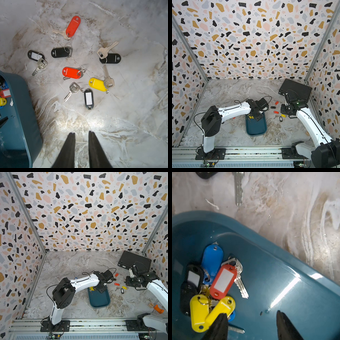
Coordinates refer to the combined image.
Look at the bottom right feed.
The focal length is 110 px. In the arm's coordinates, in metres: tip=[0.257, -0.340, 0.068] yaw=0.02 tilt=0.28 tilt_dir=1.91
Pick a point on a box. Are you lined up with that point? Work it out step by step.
Box: at (312, 298)
Spot straight below the gripper: (256, 287)
Offset right in the image ≈ 0.069 m
Offset up in the image ≈ -0.011 m
Image right, in the arm's axes = (cos(yaw), sin(yaw)) = (cos(0.02), sin(0.02)) = (1.000, 0.020)
Image up, in the arm's axes = (-sin(yaw), cos(yaw)) = (-0.020, 1.000)
Move = offset right × image right + offset up × image up = 0.069 × (1.000, 0.020) + (-0.011) × (-0.020, 1.000) = (0.069, -0.010) m
New position = tip + move = (0.257, -0.340) + (0.069, -0.010) = (0.326, -0.350) m
Length of the move = √(0.069² + (-0.010)²) = 0.070 m
Lined up (within 0.02 m)? 0.070 ≥ 0.02, so no
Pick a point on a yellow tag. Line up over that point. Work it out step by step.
Yellow tag: at (221, 306)
Spot straight below the gripper: (256, 287)
Offset right in the image ≈ -0.044 m
Offset up in the image ≈ -0.024 m
Image right, in the arm's axes = (cos(yaw), sin(yaw)) = (cos(0.02), sin(0.02)) = (1.000, 0.020)
Image up, in the arm's axes = (-sin(yaw), cos(yaw)) = (-0.020, 1.000)
Move = offset right × image right + offset up × image up = -0.044 × (1.000, 0.020) + (-0.024) × (-0.020, 1.000) = (-0.044, -0.025) m
New position = tip + move = (0.257, -0.340) + (-0.044, -0.025) = (0.213, -0.365) m
Length of the move = √((-0.044)² + (-0.025)²) = 0.051 m
Already lined up (within 0.02 m)? 0.051 ≥ 0.02, so no
